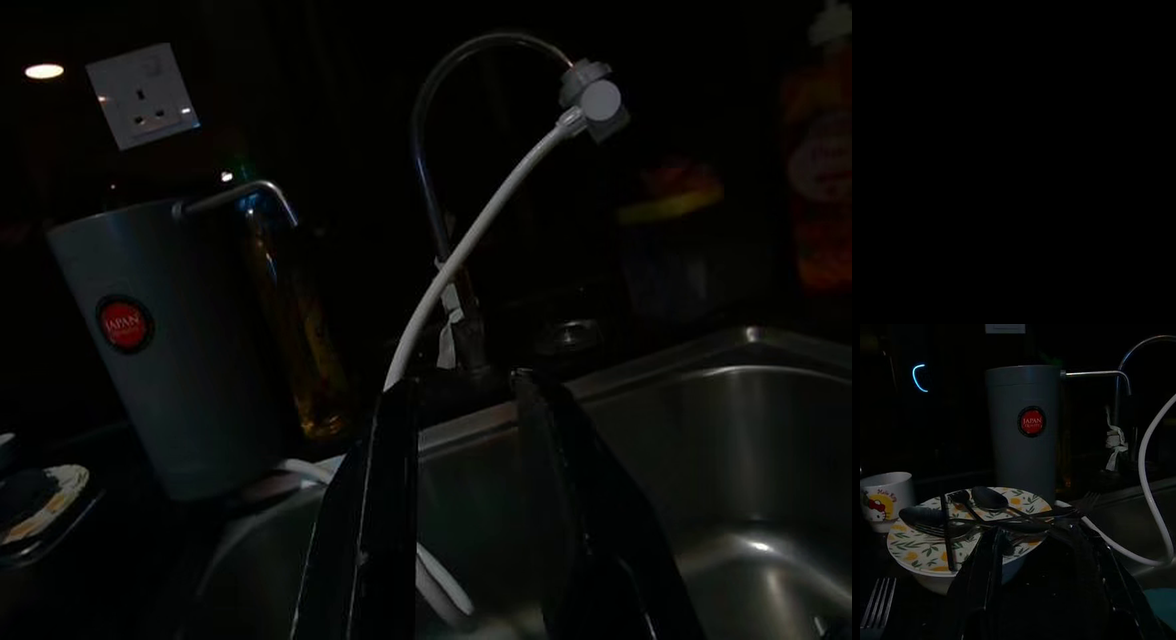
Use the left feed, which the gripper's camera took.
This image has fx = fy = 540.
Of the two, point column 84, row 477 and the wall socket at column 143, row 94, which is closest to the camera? That's point column 84, row 477.
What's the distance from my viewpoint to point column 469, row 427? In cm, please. 44.7 cm or so.
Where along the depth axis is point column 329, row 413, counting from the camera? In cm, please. I'd say 49.9 cm.
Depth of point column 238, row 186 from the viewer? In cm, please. It's about 39.5 cm away.
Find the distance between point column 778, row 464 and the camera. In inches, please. Somewhere near 16.8 in.
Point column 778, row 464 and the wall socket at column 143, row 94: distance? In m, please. Around 0.667 m.
